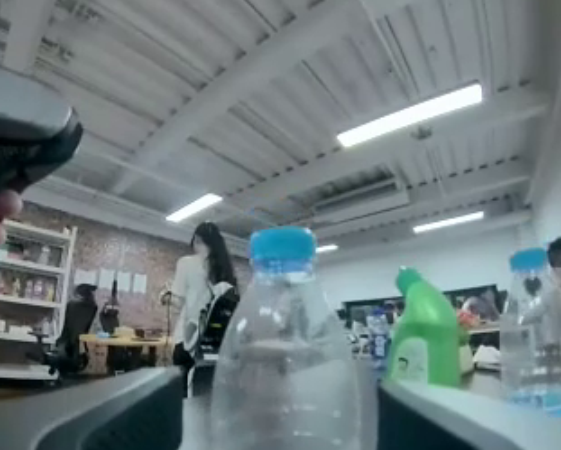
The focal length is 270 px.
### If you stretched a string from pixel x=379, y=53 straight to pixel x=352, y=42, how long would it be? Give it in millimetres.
272 millimetres

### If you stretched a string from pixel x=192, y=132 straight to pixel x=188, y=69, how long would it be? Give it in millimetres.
615 millimetres

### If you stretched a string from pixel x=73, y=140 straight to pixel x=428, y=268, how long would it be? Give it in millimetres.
5779 millimetres

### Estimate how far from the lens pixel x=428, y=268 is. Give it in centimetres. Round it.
496 centimetres

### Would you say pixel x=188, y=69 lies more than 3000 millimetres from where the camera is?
no

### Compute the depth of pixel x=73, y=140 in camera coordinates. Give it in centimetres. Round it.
12 centimetres

